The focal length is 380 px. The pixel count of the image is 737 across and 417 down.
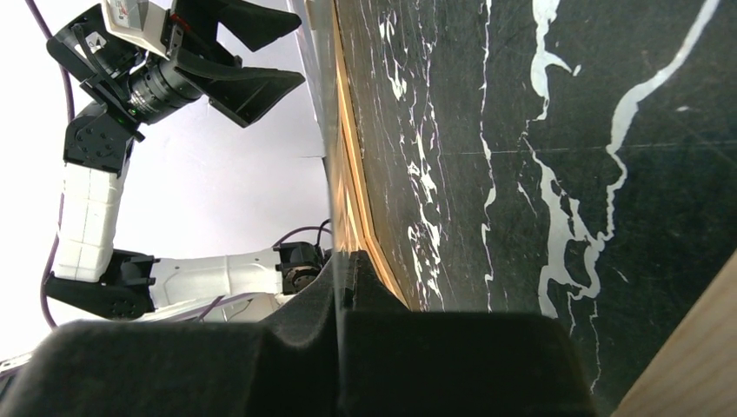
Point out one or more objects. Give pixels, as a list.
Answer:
- clear pane [328, 130]

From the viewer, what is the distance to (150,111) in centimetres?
42.6

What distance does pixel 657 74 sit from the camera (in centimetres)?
6.2

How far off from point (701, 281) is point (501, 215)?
0.218ft

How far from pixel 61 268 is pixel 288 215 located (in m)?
0.506

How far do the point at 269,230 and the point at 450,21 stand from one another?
884 mm

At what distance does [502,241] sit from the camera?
0.439 ft

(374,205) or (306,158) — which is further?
(306,158)

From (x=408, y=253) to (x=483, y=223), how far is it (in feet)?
0.501

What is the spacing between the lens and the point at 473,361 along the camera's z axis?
0.102 feet

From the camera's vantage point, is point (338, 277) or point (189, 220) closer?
point (338, 277)

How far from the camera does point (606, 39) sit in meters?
0.069

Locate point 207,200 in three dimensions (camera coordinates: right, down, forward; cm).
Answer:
(-37.2, -2.8, 86.4)

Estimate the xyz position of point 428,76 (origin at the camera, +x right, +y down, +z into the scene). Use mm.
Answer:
(24, -55, 153)

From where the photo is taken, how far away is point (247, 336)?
0.038 meters

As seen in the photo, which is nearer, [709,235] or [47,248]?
[709,235]

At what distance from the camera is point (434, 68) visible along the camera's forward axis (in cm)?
14.6

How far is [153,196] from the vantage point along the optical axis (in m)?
0.823
